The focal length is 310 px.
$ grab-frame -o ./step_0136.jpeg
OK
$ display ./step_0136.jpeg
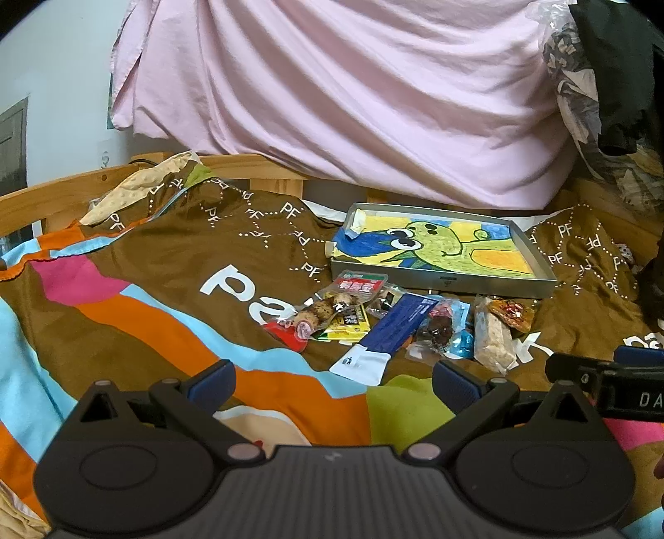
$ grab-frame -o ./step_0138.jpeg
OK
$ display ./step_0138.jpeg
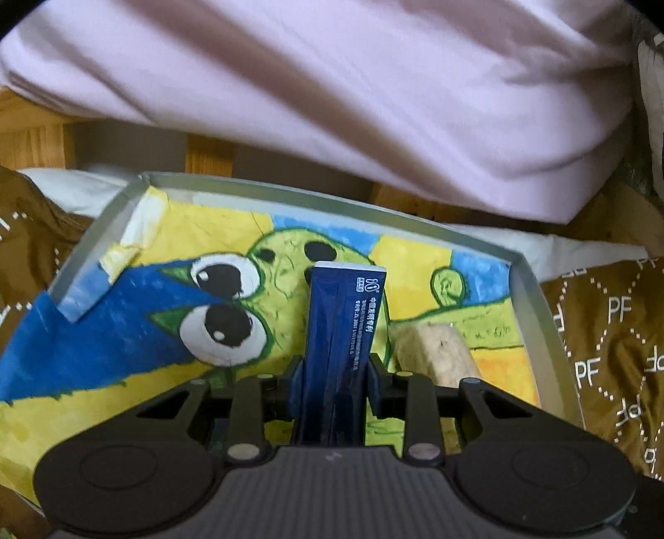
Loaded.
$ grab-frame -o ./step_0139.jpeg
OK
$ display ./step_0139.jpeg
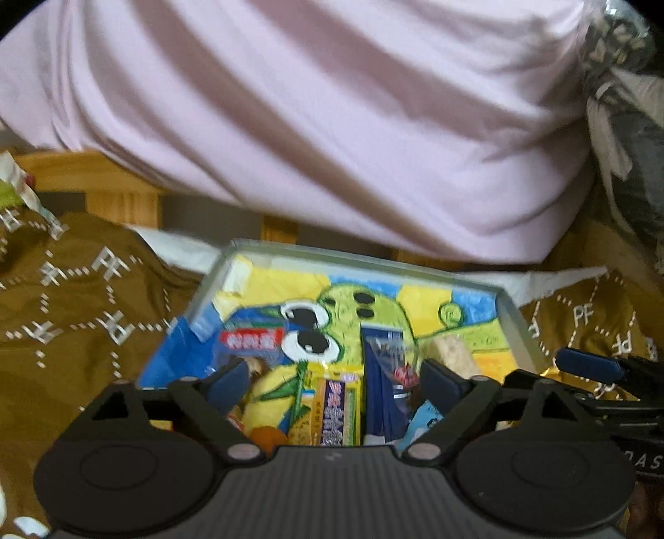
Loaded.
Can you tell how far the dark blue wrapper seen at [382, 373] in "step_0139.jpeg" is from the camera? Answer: That's 25.7 centimeters.
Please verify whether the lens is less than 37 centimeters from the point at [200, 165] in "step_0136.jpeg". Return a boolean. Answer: False
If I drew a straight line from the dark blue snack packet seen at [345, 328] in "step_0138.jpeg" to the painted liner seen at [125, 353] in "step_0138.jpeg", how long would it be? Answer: ~13.2 centimeters
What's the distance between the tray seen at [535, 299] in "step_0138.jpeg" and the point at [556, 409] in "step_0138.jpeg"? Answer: 9.6 centimeters or so.
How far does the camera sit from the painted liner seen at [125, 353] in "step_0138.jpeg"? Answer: Roughly 15.0 centimeters.
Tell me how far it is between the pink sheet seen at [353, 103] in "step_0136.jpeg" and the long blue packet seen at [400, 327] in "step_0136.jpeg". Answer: I'd say 47.3 centimeters.
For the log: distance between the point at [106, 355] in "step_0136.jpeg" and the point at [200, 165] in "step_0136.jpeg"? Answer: I get 43.8 centimeters.
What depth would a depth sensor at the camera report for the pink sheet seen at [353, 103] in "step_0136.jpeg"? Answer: Around 53.9 centimeters.
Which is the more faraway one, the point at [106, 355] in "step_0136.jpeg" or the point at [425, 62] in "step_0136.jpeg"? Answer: The point at [425, 62] in "step_0136.jpeg" is farther.
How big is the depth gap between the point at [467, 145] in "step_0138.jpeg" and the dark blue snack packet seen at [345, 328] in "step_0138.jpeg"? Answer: My estimate is 9.2 centimeters.
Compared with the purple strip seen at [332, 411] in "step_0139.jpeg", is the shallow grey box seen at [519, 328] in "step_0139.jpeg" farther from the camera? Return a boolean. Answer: True
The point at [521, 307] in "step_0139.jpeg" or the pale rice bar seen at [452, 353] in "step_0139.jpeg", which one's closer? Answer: The pale rice bar seen at [452, 353] in "step_0139.jpeg", it seems.
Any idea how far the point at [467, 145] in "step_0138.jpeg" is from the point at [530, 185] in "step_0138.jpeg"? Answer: 10.1 centimeters or so.
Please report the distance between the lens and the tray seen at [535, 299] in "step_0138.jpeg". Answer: Close to 22.2 centimeters.
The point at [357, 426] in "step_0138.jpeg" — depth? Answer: 12.4 centimeters or so.
